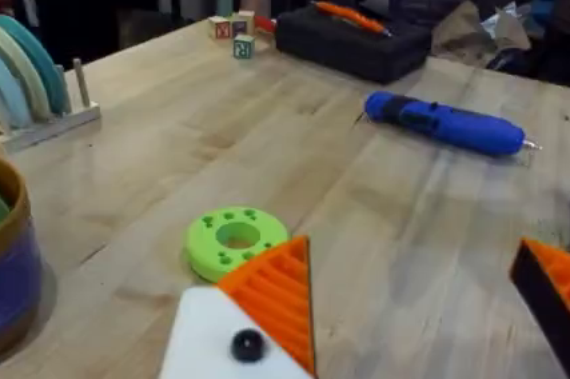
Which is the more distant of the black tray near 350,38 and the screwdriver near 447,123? The black tray
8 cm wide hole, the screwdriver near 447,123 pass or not Yes
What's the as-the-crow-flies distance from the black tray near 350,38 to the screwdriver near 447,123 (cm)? 25.0 cm
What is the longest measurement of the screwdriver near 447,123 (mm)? 242 mm
